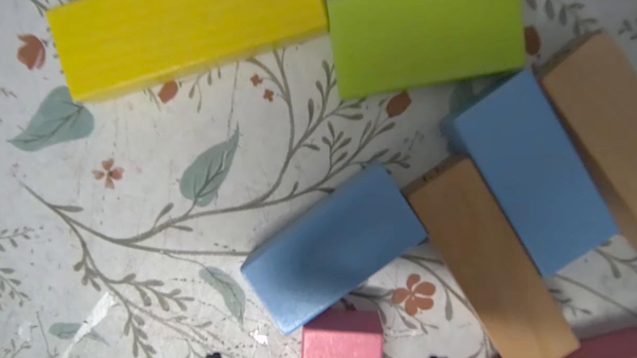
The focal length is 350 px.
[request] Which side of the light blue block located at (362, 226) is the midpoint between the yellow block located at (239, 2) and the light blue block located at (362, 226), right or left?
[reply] Left.
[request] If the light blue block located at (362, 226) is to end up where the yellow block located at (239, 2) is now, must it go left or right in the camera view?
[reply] Left.
